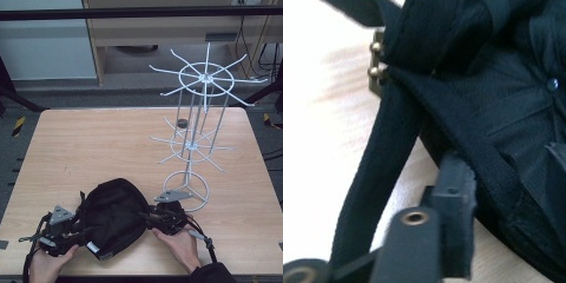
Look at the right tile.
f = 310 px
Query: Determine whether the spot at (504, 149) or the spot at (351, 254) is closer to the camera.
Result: The spot at (351, 254)
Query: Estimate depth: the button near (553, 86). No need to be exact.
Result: Around 134 mm
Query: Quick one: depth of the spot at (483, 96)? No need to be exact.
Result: Around 136 mm
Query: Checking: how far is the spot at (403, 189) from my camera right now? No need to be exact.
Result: Around 131 mm
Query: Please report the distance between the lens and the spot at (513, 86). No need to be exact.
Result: Around 139 mm
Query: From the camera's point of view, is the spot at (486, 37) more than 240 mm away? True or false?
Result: False
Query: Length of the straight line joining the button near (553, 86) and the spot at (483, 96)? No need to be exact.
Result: Around 33 mm
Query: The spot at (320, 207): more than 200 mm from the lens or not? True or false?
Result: False
